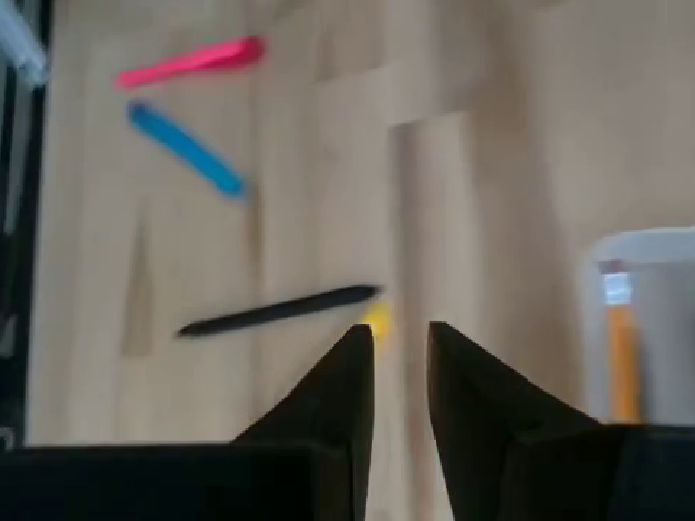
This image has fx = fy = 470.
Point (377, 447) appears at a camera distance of twenty-five centimetres.
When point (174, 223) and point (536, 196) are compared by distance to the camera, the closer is point (536, 196).
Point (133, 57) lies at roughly thirty-seven centimetres from the camera.
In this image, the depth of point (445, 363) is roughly eight centimetres.
